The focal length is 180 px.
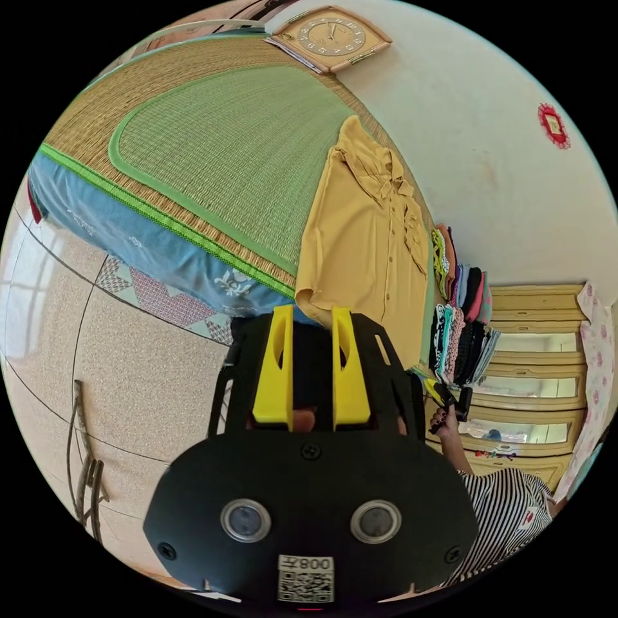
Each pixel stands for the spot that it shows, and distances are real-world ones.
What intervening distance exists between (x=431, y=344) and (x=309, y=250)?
3.296 ft

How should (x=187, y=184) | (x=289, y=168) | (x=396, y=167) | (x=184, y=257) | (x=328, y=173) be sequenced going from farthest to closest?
1. (x=396, y=167)
2. (x=328, y=173)
3. (x=289, y=168)
4. (x=184, y=257)
5. (x=187, y=184)

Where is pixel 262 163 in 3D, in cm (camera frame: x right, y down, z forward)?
(-9.3, -28.8, 26.5)

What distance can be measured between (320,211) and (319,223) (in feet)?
0.103

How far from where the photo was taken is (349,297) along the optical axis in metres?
0.413

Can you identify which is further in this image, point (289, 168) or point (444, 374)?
point (444, 374)

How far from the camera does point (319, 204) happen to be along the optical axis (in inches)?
13.85

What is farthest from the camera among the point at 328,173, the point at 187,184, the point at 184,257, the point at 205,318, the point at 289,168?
the point at 205,318

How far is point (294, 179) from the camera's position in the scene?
0.315m

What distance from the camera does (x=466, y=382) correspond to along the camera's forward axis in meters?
1.026

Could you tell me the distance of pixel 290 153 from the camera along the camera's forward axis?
304 mm

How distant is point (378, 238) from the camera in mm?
509

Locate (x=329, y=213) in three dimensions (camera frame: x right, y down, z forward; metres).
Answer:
(0.040, -0.233, 0.378)

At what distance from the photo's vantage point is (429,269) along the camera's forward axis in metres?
0.925

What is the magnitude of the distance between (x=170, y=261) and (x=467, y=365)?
5.538 ft

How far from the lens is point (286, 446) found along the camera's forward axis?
49 mm

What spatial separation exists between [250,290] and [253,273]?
4.8cm

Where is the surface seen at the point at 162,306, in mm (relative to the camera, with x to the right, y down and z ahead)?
(-721, -43, 698)

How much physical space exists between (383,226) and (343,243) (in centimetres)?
24.0

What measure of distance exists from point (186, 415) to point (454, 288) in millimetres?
1902

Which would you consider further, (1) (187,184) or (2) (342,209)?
(2) (342,209)

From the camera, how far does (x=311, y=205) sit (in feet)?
1.133

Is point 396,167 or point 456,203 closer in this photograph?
point 396,167
